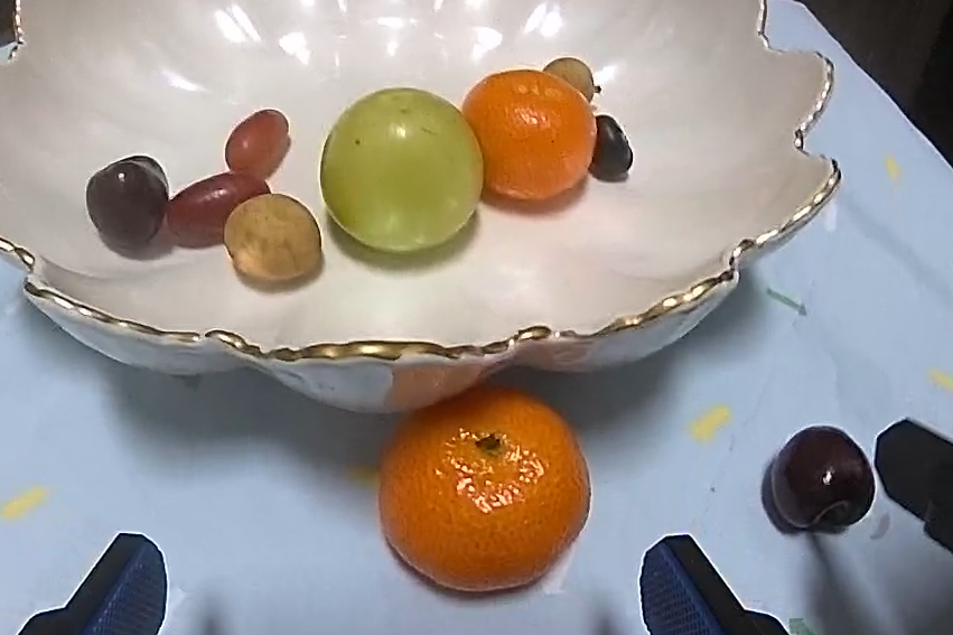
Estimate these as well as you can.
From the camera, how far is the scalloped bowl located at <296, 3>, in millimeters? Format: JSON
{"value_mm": 281}
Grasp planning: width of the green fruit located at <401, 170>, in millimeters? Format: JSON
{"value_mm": 46}
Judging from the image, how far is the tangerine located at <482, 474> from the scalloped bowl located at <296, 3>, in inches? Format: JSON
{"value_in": 9.5}
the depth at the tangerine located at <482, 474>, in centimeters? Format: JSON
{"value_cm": 14.0}
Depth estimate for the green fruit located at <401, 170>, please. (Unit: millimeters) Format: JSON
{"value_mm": 184}
